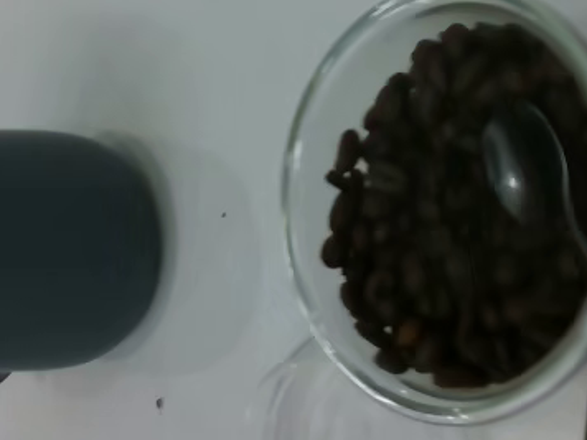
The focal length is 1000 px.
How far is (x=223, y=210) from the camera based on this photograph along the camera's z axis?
367mm

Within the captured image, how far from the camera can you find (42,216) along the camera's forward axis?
1.153 feet

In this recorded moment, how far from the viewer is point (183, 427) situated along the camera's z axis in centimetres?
38.0

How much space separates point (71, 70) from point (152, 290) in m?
0.117

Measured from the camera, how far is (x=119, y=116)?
1.364 feet

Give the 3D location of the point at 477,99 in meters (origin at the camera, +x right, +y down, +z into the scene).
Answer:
(0.039, -0.025, 0.211)

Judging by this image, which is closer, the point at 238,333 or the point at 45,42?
the point at 238,333

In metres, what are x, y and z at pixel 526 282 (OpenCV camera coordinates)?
(0.047, 0.012, 0.202)

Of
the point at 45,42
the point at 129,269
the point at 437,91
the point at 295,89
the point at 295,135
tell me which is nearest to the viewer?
the point at 437,91

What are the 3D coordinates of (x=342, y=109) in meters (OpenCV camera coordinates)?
(0.011, -0.026, 0.235)

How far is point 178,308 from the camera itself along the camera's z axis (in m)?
0.384

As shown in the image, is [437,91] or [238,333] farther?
[238,333]

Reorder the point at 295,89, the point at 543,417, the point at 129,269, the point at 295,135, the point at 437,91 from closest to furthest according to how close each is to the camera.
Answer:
the point at 437,91
the point at 295,135
the point at 543,417
the point at 295,89
the point at 129,269

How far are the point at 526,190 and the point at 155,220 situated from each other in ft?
0.701

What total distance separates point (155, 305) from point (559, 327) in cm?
22.5

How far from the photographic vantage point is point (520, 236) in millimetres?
203

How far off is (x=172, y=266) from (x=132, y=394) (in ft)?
0.185

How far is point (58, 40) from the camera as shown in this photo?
452 millimetres

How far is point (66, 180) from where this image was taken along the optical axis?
0.364 metres

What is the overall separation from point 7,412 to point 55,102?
5.73 inches

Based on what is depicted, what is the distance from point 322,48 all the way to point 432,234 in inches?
5.10

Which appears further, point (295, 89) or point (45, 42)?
point (45, 42)

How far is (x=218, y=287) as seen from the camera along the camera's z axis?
36.7 cm
